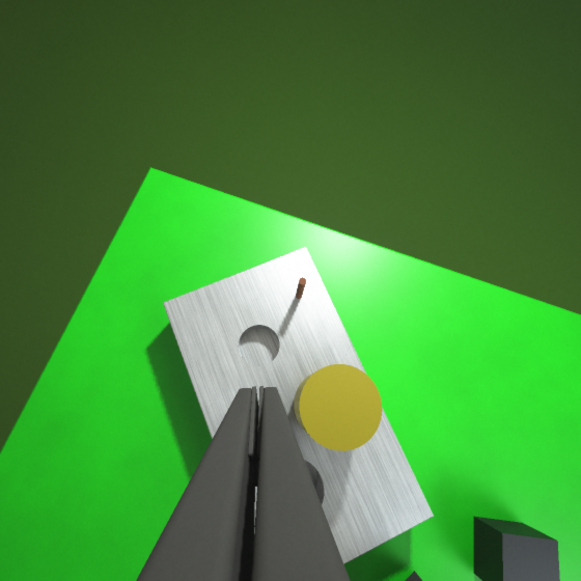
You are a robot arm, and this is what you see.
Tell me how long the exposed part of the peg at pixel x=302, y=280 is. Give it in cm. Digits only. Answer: 3
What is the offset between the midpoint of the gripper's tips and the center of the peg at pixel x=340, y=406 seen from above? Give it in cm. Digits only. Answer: 4
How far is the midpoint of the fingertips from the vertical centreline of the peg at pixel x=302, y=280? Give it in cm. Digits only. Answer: 7
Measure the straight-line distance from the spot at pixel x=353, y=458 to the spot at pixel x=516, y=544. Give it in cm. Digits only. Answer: 11
